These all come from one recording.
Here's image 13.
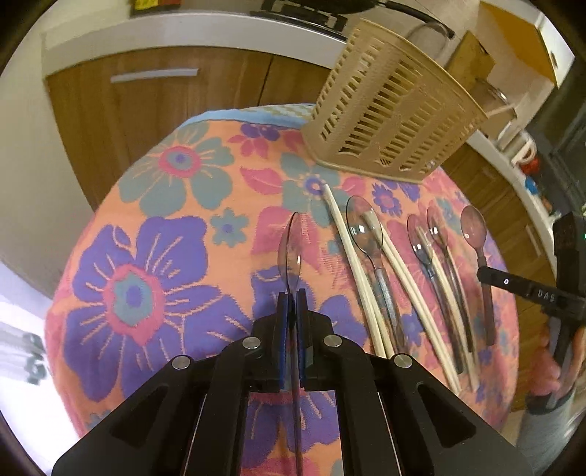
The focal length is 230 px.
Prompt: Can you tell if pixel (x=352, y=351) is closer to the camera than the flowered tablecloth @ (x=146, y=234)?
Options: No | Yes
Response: Yes

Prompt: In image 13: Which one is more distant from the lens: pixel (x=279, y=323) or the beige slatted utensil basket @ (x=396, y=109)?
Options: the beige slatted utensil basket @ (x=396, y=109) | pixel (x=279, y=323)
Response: the beige slatted utensil basket @ (x=396, y=109)

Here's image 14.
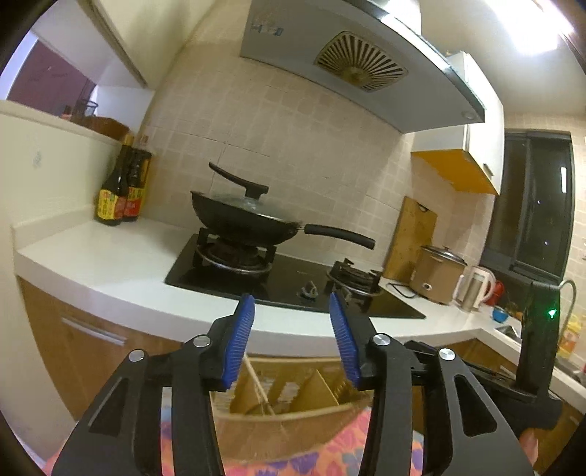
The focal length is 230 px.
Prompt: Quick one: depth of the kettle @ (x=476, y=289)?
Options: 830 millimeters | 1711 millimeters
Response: 830 millimeters

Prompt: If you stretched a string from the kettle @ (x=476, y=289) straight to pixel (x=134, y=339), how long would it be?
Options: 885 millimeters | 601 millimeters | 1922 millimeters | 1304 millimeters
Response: 1304 millimeters

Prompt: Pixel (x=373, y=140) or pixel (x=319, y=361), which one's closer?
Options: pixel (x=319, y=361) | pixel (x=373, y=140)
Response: pixel (x=319, y=361)

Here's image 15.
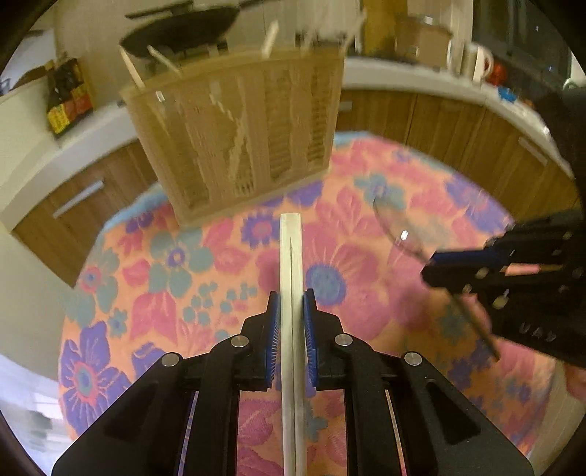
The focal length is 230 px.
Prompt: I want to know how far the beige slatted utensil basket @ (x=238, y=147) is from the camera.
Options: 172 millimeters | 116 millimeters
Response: 172 millimeters

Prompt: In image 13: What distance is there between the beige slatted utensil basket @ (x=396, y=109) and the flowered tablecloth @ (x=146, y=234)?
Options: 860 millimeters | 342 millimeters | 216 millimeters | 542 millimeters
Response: 216 millimeters

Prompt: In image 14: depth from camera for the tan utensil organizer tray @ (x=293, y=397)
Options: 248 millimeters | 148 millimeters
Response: 248 millimeters

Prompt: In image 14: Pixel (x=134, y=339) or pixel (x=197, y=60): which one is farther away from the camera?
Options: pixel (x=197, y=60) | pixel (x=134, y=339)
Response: pixel (x=197, y=60)

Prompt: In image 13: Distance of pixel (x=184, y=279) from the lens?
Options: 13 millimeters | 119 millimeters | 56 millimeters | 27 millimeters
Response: 119 millimeters

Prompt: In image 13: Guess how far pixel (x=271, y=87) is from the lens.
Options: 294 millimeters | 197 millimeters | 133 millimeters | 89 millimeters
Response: 294 millimeters

